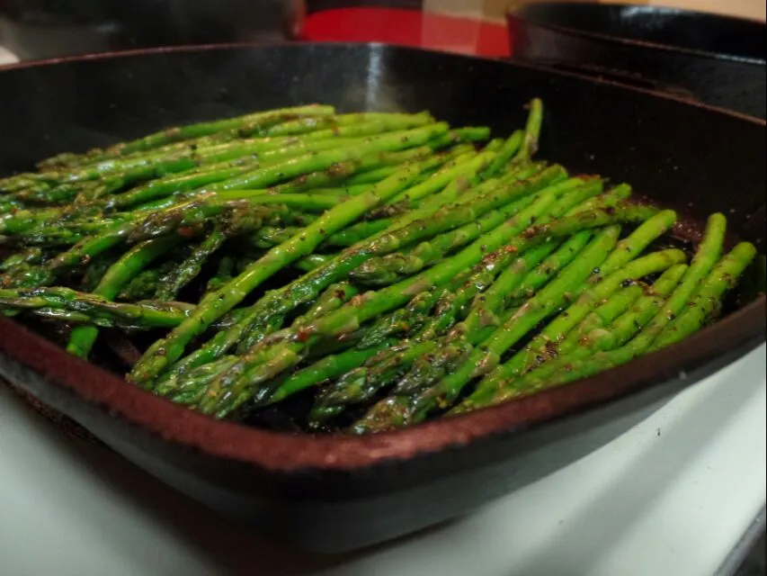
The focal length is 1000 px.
Give the depth of the asparagus spear at [390, 300] relative to the camera. No need to be exact. Use a full sentence.
The asparagus spear at [390, 300] appears at a camera distance of 31 centimetres.
